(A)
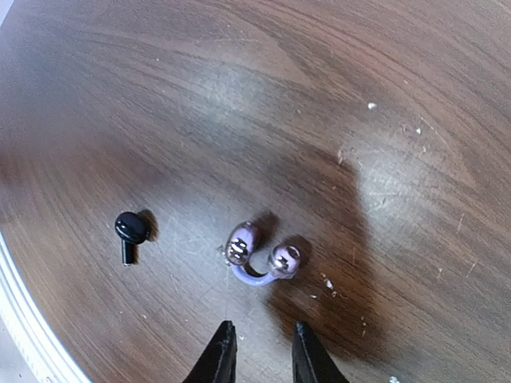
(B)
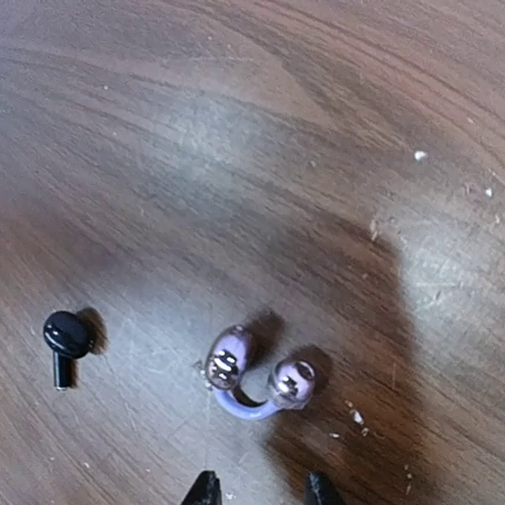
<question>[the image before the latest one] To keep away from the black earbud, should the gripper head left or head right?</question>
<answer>right</answer>
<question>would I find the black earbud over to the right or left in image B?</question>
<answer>left</answer>
